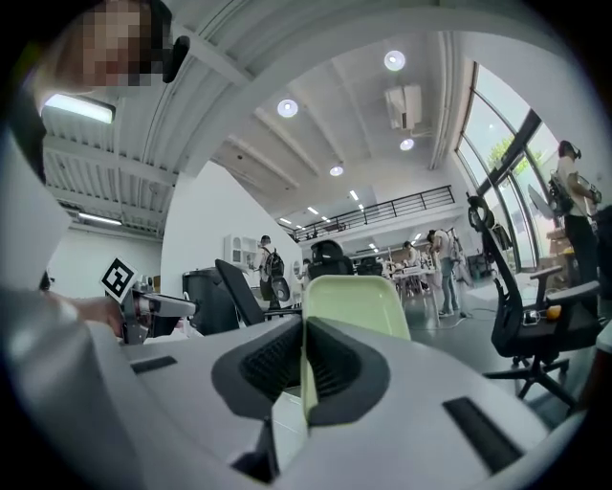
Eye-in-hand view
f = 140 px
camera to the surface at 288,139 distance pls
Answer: 4744 millimeters
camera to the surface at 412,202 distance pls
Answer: 5003 millimeters
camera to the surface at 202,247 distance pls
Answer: 1851 millimeters
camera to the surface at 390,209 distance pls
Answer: 5457 millimeters
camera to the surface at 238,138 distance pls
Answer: 4336 millimeters
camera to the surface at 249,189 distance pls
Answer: 6463 millimeters
